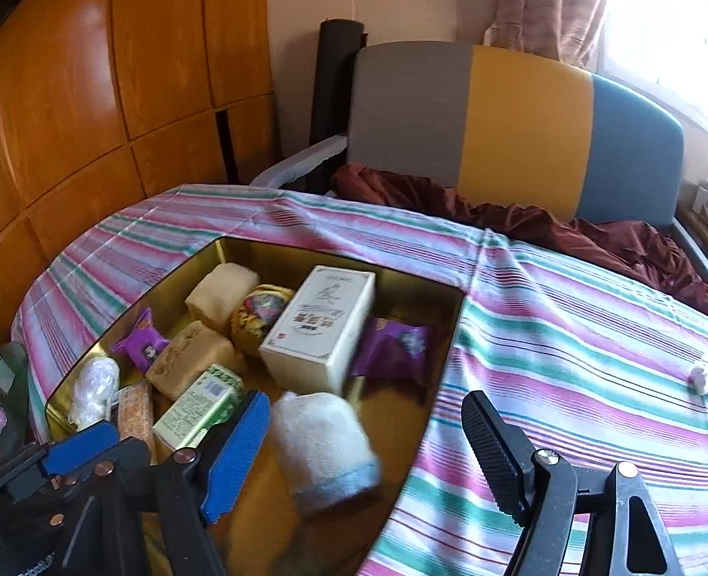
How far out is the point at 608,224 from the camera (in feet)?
1.489

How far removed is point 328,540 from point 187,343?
17.9 cm

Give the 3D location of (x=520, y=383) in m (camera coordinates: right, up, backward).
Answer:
(0.134, -0.075, -0.211)

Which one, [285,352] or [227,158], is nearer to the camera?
[285,352]

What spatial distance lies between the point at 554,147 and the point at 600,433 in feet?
2.625

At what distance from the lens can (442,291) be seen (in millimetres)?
231

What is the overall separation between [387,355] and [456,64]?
0.898 meters

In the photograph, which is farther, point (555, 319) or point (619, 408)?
point (555, 319)

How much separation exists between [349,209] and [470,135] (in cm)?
55.8

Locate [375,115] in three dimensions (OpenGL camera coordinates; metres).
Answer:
(0.063, 0.547, -0.858)

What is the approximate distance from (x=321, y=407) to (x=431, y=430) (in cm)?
8.1

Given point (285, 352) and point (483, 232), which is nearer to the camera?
point (285, 352)

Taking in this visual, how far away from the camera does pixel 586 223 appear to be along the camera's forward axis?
48.5 cm

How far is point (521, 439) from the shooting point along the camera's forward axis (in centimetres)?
7.4

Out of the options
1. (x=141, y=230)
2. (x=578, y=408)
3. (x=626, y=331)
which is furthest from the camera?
(x=141, y=230)

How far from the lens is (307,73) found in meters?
1.071

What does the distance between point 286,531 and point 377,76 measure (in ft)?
3.478

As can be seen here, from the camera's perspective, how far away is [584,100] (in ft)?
1.817

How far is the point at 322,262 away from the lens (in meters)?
0.277

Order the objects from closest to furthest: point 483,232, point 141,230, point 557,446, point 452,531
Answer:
point 452,531 → point 557,446 → point 483,232 → point 141,230

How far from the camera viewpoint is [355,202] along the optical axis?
479mm

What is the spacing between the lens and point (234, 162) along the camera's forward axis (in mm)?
1087

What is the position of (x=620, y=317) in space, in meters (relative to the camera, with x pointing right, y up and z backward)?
(0.316, -0.028, -0.260)
